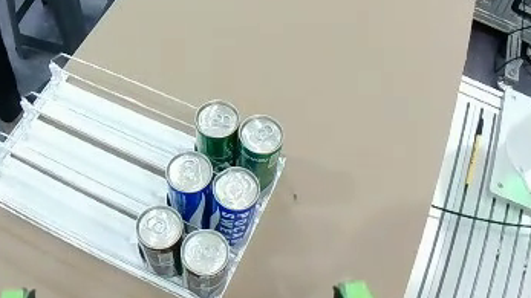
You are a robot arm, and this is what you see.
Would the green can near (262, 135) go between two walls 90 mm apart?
Yes
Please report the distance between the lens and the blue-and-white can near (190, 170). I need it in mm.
603
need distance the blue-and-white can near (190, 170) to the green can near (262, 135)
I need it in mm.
93
